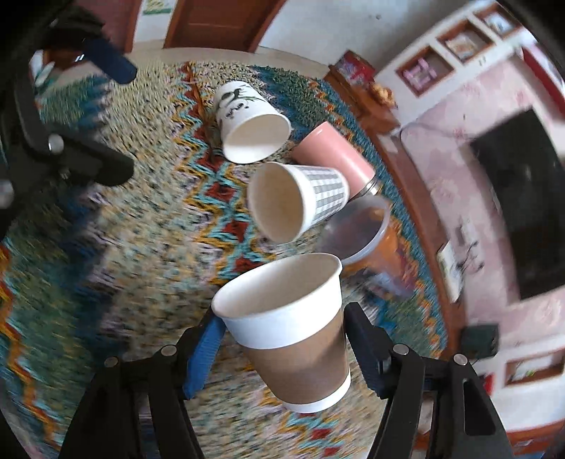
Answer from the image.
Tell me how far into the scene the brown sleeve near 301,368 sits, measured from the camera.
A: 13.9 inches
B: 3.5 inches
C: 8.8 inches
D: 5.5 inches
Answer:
B: 3.5 inches
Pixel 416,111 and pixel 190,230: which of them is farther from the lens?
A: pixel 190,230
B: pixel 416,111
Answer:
B: pixel 416,111
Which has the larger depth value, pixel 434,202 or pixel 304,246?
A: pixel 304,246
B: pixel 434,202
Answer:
B: pixel 434,202
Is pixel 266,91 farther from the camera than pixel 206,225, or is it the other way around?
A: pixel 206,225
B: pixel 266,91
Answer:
B: pixel 266,91
